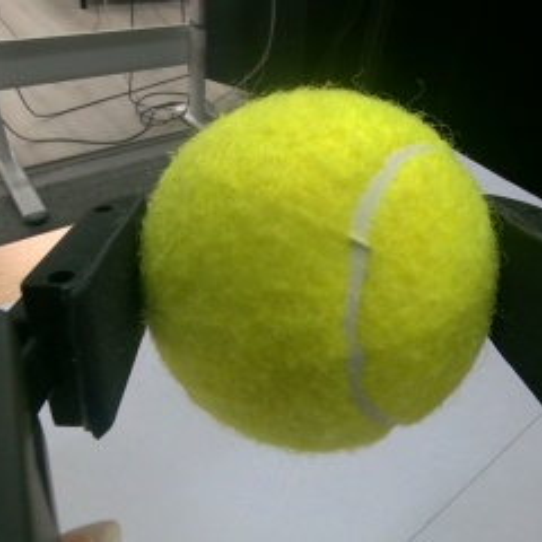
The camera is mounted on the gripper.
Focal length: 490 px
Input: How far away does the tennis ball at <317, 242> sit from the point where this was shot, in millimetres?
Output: 77 millimetres
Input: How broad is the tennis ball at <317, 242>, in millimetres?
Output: 67 millimetres
